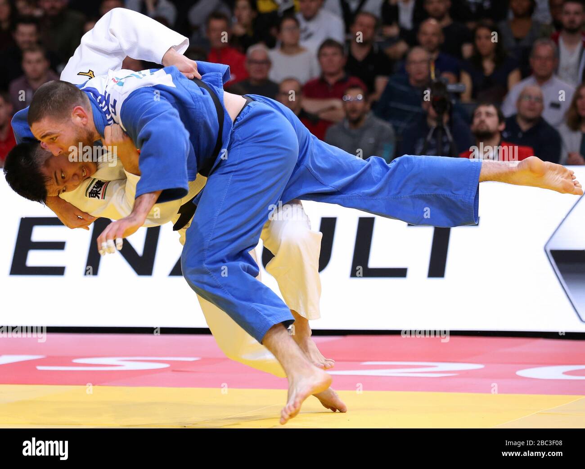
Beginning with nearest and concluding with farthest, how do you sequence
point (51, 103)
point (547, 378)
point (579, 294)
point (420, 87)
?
point (51, 103)
point (547, 378)
point (579, 294)
point (420, 87)

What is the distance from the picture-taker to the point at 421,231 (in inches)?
431

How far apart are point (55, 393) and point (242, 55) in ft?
29.4

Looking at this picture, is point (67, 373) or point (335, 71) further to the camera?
point (335, 71)

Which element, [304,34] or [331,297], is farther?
[304,34]

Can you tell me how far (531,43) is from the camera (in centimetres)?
1583

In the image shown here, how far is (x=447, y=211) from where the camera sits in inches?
269

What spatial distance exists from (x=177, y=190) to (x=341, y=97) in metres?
9.45

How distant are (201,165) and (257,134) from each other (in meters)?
0.27

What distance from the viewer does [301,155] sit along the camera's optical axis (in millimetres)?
6957

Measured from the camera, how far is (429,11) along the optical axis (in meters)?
16.2

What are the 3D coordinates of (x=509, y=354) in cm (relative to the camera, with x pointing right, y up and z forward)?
(133, -74, 965)

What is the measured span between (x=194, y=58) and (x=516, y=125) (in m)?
3.30

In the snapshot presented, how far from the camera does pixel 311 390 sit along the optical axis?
5.78m

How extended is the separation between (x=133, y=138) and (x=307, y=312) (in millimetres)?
1379

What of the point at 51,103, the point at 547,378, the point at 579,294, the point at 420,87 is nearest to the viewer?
the point at 51,103

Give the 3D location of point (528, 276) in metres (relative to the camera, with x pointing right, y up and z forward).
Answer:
(1.58, -0.28, 10.53)

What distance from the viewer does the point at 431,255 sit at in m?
10.8

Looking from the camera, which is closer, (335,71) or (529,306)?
(529,306)

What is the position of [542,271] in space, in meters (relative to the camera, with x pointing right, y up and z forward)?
(1.67, -0.25, 10.52)

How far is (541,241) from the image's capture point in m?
10.6

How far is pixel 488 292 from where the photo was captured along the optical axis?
1055 centimetres

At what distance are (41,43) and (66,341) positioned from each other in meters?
6.51
